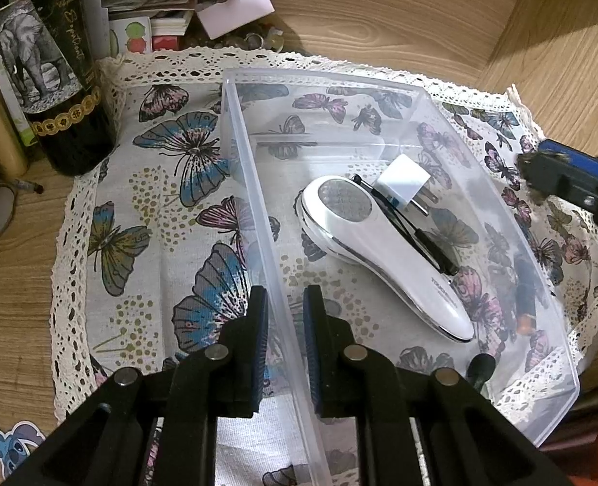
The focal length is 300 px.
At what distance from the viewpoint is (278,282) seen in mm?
103

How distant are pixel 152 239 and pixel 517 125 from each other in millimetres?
541

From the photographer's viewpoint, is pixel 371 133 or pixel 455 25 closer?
pixel 371 133

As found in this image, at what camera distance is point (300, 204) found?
18.7 cm

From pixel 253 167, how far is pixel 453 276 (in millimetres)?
172

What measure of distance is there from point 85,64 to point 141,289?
0.160 m

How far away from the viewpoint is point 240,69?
16.1 centimetres

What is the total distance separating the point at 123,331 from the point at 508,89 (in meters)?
0.594

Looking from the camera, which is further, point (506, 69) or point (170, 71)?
point (506, 69)

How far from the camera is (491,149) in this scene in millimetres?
332

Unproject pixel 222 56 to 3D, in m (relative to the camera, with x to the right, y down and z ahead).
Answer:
(-0.069, -0.169, 0.227)

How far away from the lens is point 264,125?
0.205m

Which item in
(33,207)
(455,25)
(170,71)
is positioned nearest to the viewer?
(33,207)

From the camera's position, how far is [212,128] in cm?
23.0

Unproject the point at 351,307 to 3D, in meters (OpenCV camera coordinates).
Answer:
(0.033, 0.040, 0.182)

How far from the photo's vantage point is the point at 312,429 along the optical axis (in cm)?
8.4

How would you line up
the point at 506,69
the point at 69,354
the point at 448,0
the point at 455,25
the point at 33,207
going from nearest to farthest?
the point at 69,354 < the point at 33,207 < the point at 448,0 < the point at 455,25 < the point at 506,69

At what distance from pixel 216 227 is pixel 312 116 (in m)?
0.107

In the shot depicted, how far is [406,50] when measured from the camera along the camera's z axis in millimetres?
370

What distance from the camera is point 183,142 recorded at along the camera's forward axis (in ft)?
0.713

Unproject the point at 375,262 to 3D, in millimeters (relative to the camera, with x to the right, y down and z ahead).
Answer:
(44, 12, 168)

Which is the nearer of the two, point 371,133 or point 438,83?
point 371,133

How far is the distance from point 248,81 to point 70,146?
14.6 centimetres
